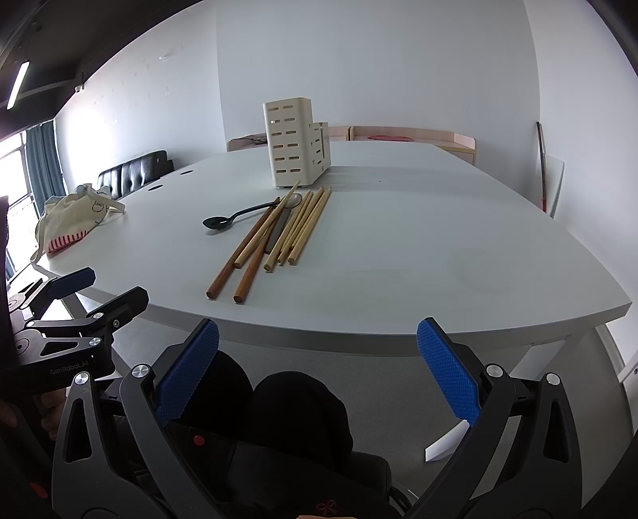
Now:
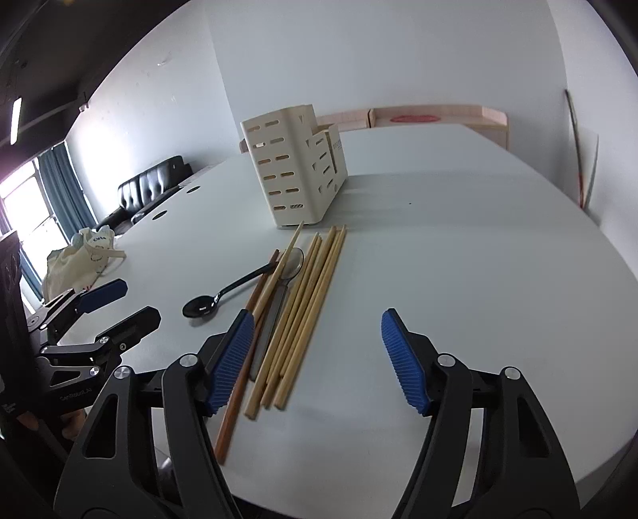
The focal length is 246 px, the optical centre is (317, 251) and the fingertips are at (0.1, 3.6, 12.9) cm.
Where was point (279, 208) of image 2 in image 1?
[280, 171]
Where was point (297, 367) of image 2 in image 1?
[302, 245]
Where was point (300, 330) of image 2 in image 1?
[303, 228]
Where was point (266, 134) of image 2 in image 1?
[282, 114]
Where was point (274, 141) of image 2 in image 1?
[287, 120]
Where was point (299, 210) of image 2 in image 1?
[296, 173]
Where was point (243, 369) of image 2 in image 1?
[259, 248]
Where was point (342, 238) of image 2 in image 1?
[329, 193]
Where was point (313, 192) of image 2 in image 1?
[309, 162]
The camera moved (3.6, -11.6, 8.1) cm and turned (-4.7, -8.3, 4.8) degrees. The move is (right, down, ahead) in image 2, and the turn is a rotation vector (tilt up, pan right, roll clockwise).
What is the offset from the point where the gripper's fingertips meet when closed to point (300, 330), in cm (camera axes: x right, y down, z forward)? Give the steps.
In image 1: (303, 228)
Lens distortion: small
With the camera's turn undone = (303, 228) rotated by (4.7, 8.3, -4.8) degrees = (336, 207)
Parallax in y = 207 - 330 = -123 px
Pixels from centre = 207 - 251 = -44 px
Depth = (focal length · move down - pixels from centre · move ahead) / parallax = (246 · (-11.6) - (-44) · 8.1) / (-123) = (-2853.6 - (-356.4)) / (-123) = -2497.2 / (-123) = 20.3 cm
Right of the camera ≈ -1.5 cm
Down from the camera ≈ 6.7 cm
Offset = (right, down, depth) - fingertips = (-1.5, 6.7, 20.3) - (0.1, 3.6, 12.9) = (-1.6, 3.1, 7.4) cm
If I closed now, would that point be between the fingertips? no
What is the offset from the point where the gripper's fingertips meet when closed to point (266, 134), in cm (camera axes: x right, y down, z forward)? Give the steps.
In image 1: (282, 114)
Lens distortion: too large to triangulate
Estimated depth ≈ 27.3 cm
Right of the camera ≈ -6.2 cm
Down from the camera ≈ -14.3 cm
Offset = (right, down, depth) - fingertips = (-6.2, -14.3, 27.3) - (0.1, 3.6, 12.9) = (-6.3, -17.9, 14.4) cm
If I closed now, would that point be between the fingertips? no
